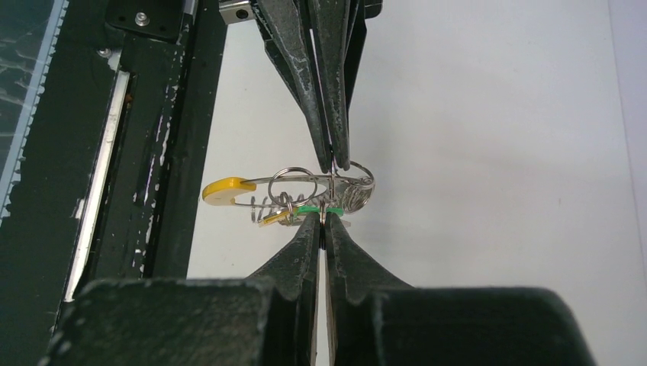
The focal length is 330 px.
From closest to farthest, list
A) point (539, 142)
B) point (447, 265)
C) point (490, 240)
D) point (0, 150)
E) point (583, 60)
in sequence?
point (0, 150)
point (447, 265)
point (490, 240)
point (539, 142)
point (583, 60)

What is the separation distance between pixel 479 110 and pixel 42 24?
0.544 m

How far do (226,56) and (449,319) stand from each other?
1.346 ft

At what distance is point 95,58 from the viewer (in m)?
0.335

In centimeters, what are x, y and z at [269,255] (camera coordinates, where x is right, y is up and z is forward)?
(-6.2, -7.8, 35.6)

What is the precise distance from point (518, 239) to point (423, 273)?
16.9 cm

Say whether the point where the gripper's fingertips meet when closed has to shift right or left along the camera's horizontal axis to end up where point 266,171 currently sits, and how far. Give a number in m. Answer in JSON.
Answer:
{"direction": "left", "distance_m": 0.066}

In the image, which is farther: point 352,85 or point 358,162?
point 358,162

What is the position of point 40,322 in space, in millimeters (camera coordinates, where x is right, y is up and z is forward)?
(-246, -120, 280)

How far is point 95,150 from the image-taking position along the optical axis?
1.047 ft

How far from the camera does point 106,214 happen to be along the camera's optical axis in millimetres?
315

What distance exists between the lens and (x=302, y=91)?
0.399 feet

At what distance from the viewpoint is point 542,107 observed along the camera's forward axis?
538mm

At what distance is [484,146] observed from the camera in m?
0.483

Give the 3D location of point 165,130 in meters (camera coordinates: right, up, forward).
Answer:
(-0.171, 0.056, 0.345)

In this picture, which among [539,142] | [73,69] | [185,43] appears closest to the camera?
[73,69]

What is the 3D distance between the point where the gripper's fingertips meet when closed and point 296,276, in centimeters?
7.1

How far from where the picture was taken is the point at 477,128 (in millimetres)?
485

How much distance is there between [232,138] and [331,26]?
27.7cm

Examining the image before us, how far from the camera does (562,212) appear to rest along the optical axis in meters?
0.507

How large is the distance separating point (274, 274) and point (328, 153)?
63 mm

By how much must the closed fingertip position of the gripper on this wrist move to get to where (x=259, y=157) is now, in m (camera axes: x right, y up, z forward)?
(-0.074, 0.047, 0.225)

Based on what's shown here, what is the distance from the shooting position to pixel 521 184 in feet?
1.613

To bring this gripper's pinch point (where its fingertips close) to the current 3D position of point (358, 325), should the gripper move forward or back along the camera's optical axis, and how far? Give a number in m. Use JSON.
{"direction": "back", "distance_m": 0.108}

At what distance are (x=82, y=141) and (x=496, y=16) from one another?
0.618 metres

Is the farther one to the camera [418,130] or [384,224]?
[418,130]

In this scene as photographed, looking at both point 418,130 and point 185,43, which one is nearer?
point 185,43
